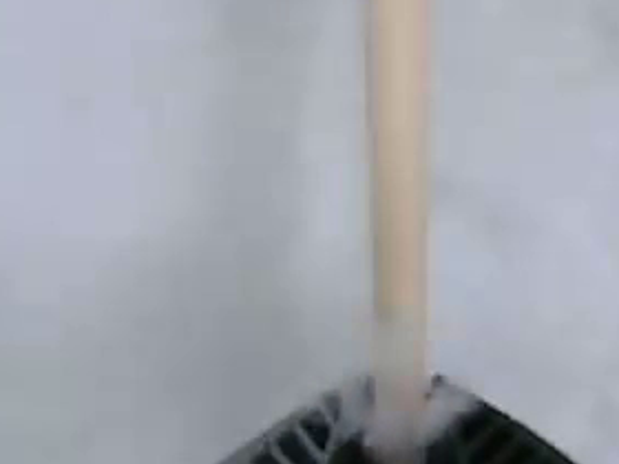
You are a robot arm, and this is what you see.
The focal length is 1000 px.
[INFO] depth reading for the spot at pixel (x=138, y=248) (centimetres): 15
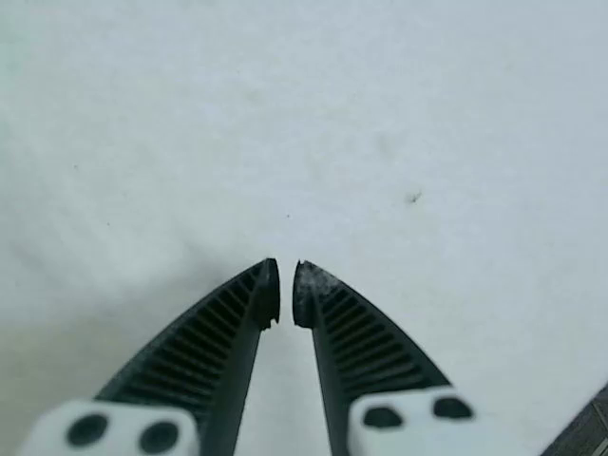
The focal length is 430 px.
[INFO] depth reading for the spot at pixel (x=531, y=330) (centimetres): 20
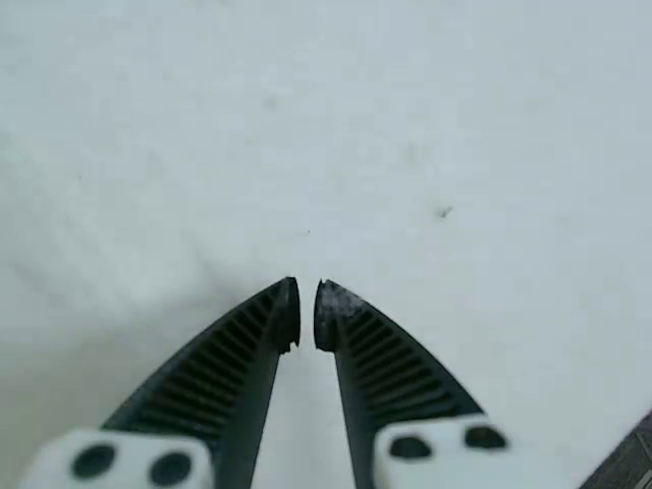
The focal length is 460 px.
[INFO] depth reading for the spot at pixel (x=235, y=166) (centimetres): 15
